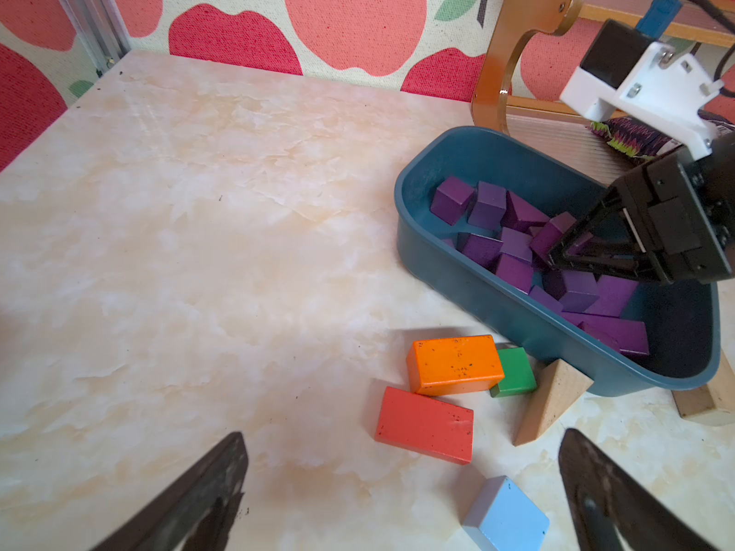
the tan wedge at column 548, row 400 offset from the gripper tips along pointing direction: 0.08 m
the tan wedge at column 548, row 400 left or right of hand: Right
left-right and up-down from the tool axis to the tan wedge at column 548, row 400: Right by 0.10 m, down by 0.07 m
